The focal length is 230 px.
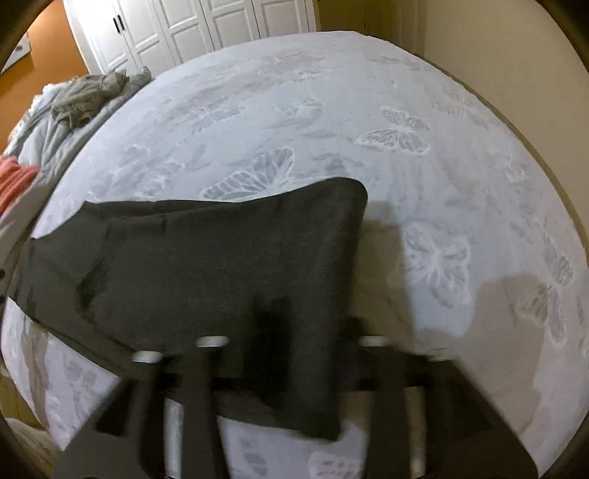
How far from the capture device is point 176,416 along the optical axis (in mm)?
110

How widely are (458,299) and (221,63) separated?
968 mm

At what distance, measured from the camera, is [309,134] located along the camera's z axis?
0.248 m

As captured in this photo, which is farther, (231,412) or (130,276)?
(130,276)

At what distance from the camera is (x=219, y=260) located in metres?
0.153

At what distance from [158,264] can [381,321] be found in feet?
0.575

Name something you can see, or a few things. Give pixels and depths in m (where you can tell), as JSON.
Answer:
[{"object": "pants", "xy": [220, 265], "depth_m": 0.150}, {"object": "beige wall", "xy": [496, 55]}]

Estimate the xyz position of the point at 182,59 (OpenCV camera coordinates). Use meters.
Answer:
(-1.059, -1.696, 1.433)

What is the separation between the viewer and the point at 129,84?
80.4 centimetres

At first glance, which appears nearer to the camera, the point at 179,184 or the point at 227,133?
the point at 179,184

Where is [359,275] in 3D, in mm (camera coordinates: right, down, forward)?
(44, 24, 149)

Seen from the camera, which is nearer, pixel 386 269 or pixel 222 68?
pixel 386 269

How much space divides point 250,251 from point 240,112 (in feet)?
0.916

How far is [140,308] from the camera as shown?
148mm

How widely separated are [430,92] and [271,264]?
43.0 centimetres

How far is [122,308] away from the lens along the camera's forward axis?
5.90 inches

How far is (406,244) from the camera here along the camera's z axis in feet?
0.511

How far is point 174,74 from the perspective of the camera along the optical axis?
776 millimetres
